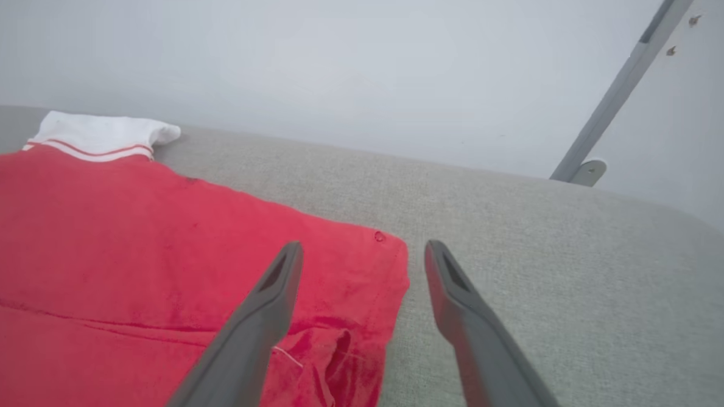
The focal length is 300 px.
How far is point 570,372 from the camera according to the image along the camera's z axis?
7.29 inches

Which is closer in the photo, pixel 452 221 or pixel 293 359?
pixel 293 359

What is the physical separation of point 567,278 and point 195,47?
0.523m

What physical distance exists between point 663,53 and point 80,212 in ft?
2.267

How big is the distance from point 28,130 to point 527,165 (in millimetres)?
700

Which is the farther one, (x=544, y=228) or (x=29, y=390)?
(x=544, y=228)

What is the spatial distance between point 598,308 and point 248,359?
24.8cm

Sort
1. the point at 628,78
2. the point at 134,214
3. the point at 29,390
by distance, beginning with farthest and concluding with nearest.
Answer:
1. the point at 628,78
2. the point at 134,214
3. the point at 29,390

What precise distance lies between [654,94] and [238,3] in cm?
59.3

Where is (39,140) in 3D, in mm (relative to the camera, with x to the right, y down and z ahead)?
(-329, -64, 287)

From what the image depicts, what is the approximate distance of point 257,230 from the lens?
0.791ft

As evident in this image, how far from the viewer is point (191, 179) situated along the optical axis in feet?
0.893

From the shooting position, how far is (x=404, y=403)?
0.563ft

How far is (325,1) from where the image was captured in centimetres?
35.5

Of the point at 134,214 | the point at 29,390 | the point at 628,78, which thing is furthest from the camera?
the point at 628,78

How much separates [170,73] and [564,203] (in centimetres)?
56.0

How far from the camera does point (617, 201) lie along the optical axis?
0.303 m

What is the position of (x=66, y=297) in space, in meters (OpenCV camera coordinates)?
(-0.209, 0.067, 0.203)

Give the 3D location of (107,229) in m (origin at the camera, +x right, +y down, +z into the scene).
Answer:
(-0.209, 0.022, 0.239)

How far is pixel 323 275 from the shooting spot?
8.20 inches

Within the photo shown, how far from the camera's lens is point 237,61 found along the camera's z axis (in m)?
0.425

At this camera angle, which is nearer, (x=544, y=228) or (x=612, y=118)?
(x=544, y=228)

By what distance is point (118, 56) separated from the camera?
445 millimetres
